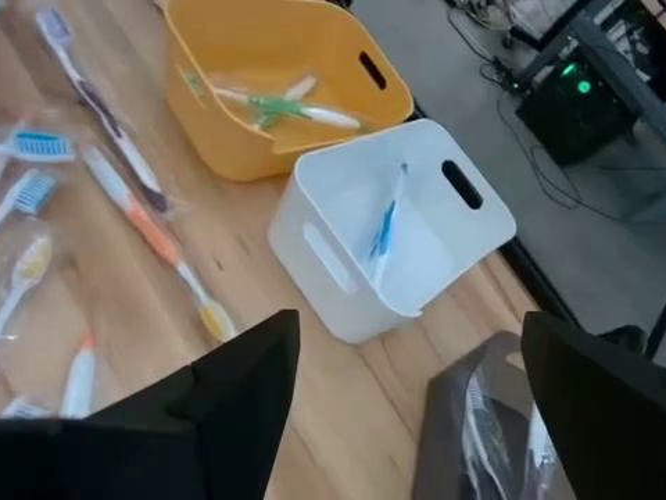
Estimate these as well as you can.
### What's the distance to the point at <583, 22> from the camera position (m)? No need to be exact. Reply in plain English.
Somewhere near 2.6 metres.

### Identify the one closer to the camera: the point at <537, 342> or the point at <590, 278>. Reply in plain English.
It looks like the point at <537, 342> is nearer.

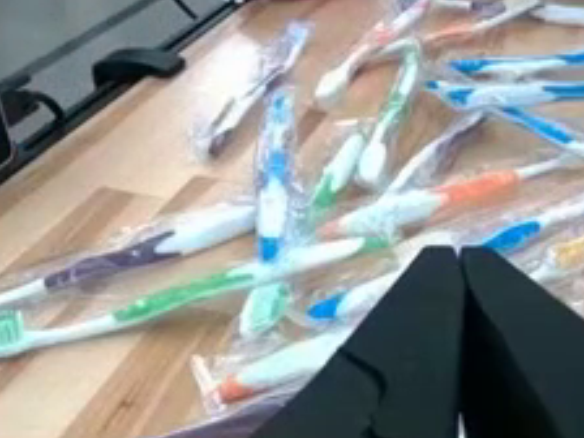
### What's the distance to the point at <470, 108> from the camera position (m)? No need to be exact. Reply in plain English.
Somewhere near 0.5 metres.

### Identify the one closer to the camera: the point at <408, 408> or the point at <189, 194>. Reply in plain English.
It looks like the point at <408, 408> is nearer.

